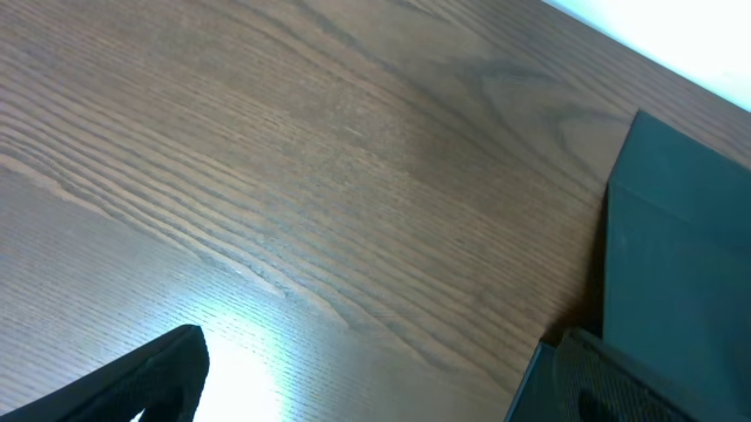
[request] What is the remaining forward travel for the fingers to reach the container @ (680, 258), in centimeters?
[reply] around 21.6 cm
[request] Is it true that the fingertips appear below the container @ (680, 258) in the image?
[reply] yes
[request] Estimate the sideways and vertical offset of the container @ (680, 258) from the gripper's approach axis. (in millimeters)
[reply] right by 271 mm / down by 115 mm
